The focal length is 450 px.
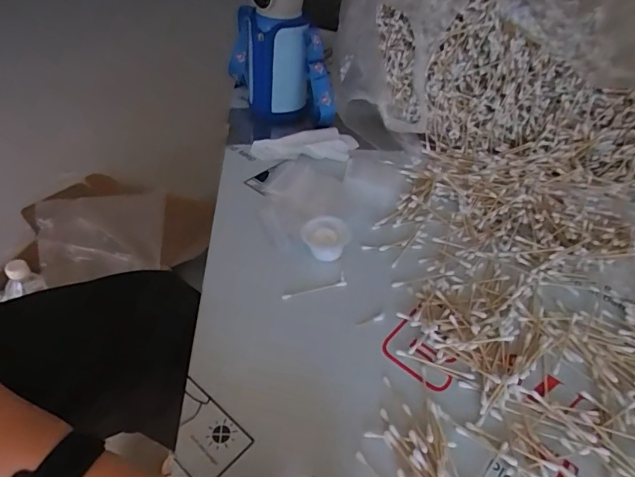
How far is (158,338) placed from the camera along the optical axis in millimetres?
436

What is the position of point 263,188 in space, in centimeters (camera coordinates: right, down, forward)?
(-6.9, -6.3, 58.0)

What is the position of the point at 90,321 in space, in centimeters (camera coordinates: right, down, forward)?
(-20.6, 7.6, 41.8)

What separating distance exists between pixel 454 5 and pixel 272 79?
27.9 centimetres

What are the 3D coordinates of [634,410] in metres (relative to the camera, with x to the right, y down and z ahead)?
(0.274, 0.148, 0.387)

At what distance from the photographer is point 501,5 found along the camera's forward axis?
595 millimetres

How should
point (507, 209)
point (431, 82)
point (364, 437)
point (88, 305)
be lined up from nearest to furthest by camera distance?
point (364, 437) < point (88, 305) < point (507, 209) < point (431, 82)

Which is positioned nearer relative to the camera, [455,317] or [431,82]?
[455,317]

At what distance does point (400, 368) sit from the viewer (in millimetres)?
413

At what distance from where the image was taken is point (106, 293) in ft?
1.405

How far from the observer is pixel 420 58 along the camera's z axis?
636 millimetres

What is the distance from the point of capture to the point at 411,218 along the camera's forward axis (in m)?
0.570

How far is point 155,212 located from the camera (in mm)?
1023

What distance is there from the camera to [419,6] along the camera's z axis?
63.9 centimetres

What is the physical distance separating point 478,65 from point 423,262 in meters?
0.312

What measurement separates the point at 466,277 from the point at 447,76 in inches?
11.98

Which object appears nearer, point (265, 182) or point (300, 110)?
point (265, 182)

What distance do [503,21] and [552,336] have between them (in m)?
0.428

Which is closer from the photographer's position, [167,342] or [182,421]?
[182,421]

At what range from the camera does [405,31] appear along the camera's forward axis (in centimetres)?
65.2

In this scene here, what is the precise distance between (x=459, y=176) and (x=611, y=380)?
308 millimetres

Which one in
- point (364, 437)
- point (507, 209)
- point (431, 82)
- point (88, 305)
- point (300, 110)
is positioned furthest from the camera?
point (300, 110)

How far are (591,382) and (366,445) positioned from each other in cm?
22.2
